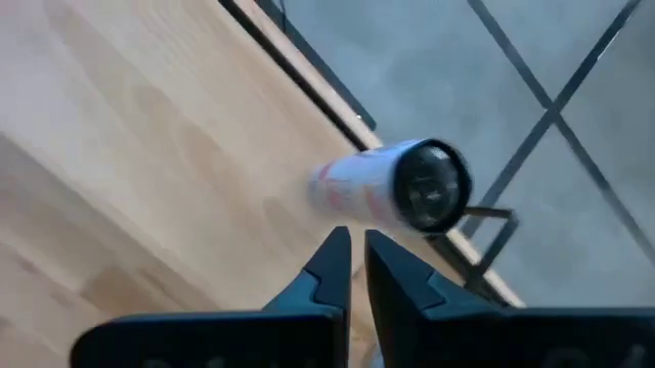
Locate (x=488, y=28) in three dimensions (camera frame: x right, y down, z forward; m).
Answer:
(0.753, -0.763, 1.601)

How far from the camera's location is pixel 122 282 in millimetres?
303

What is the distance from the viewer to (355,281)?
345mm

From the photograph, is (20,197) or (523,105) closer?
(20,197)

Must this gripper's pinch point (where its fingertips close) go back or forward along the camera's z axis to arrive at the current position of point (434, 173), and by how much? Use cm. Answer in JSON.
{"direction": "forward", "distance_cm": 8.3}

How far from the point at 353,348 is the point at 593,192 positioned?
80.87 inches

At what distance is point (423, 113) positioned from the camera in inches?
56.35

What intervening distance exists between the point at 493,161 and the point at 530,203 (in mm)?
328

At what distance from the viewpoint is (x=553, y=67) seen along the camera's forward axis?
1.765 meters

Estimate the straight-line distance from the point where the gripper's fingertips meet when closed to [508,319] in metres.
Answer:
0.074

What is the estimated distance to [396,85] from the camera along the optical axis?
4.563 ft

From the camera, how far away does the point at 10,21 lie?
0.806 feet

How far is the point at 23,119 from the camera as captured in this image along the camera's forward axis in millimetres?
246

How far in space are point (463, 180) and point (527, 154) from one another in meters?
1.731

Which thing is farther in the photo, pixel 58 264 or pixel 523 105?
pixel 523 105

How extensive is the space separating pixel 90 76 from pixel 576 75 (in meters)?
2.264

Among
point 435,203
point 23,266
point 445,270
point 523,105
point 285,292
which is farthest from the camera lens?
point 523,105

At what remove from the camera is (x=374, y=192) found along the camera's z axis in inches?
8.07

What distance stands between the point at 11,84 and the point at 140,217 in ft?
0.434

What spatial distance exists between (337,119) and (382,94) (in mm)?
1075

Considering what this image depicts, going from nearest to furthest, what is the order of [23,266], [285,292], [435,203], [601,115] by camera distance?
1. [285,292]
2. [435,203]
3. [23,266]
4. [601,115]

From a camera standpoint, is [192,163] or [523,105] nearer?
[192,163]

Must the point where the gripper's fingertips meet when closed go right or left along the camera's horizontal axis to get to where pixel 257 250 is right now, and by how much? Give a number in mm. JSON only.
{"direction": "left", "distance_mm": 80}

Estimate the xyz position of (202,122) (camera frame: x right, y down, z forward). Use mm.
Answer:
(-115, -55, 290)

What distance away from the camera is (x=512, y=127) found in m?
1.616

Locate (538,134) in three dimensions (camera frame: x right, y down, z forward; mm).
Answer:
(1057, -260, 1699)

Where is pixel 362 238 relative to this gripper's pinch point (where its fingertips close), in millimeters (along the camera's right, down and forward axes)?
(19, 36, 227)
